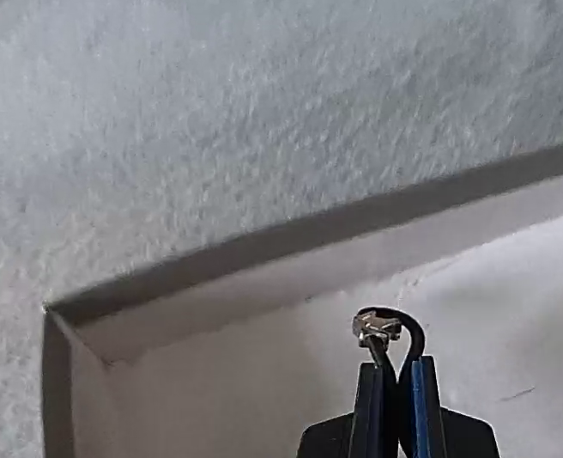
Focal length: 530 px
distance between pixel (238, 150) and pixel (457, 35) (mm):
141
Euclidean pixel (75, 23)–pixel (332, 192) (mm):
232
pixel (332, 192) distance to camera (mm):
203
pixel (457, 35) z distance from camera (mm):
266
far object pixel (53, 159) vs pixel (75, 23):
pixel (75, 23)
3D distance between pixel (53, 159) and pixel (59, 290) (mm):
76
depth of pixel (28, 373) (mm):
163
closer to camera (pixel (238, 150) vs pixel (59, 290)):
pixel (59, 290)
